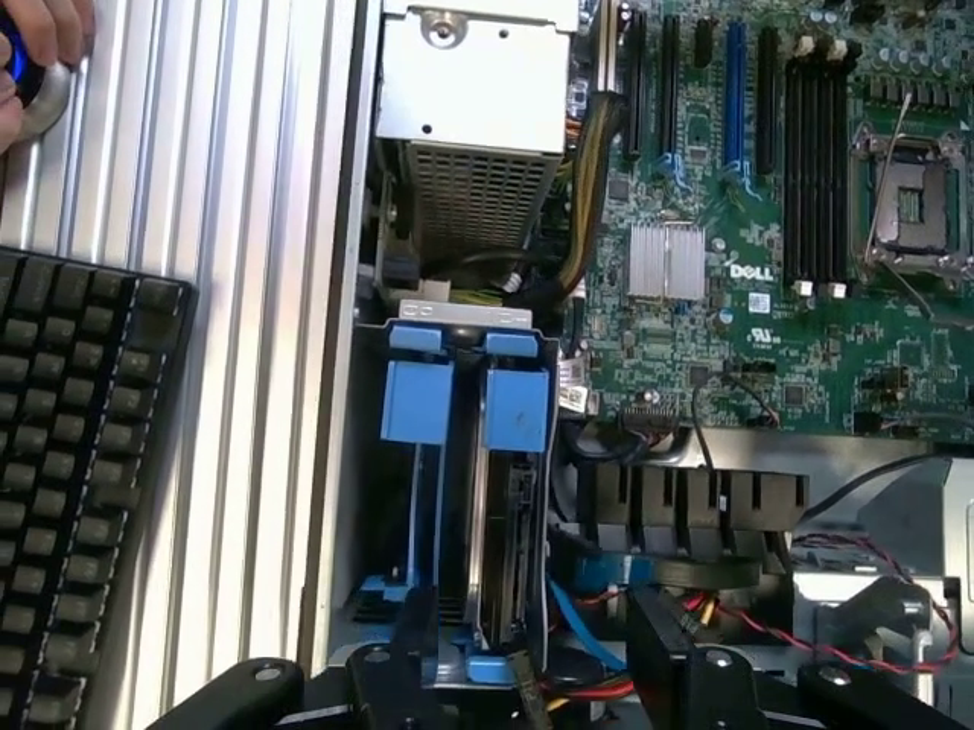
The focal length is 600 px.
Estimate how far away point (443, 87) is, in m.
0.195
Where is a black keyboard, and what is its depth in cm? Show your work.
Pixel: (75, 485)
Edges: (94, 266), (94, 672)
Size in pixels = 672 - 266 = 406 px
True size ≈ 21.0 cm
Distance from the camera = focal length × true size / size in pixels = 600 × 21.0 / 406 = 31.0 cm
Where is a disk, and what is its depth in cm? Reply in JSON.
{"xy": [516, 510], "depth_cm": 19.8}
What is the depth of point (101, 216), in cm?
34.6
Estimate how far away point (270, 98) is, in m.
0.362
